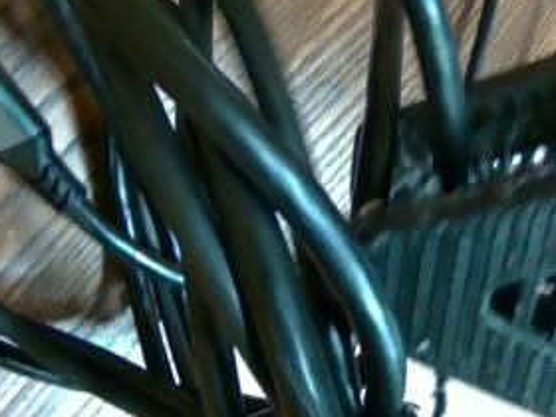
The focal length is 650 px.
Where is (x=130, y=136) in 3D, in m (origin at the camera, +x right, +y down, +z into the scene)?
(-0.016, -0.008, 0.072)

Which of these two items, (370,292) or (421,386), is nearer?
(370,292)

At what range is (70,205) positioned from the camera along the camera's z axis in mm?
132

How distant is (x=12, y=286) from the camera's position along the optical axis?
0.450 feet

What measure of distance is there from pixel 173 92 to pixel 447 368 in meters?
0.04

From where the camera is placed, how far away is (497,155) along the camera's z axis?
0.311ft

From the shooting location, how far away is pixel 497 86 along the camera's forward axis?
9.3 centimetres

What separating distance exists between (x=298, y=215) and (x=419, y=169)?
3.1cm

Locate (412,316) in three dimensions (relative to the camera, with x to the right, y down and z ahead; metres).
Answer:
(0.015, 0.012, 0.073)

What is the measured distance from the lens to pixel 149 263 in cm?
14.0

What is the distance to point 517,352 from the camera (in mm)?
71

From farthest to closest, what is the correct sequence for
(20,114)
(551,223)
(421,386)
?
(421,386) > (20,114) > (551,223)

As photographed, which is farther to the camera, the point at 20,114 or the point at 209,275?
the point at 20,114

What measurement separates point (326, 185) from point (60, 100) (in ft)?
0.24

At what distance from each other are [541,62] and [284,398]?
63 mm

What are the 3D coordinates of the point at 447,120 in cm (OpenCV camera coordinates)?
(2.3, -1.2, 8.4)

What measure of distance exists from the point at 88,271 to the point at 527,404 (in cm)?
10.1

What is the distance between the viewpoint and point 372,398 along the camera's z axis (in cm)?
7.6

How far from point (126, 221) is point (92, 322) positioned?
1.09 inches

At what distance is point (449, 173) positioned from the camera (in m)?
0.09

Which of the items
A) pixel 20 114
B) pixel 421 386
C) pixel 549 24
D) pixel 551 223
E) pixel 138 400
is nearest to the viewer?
pixel 551 223

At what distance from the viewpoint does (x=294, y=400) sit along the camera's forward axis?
69mm

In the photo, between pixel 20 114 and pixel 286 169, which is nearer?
pixel 286 169
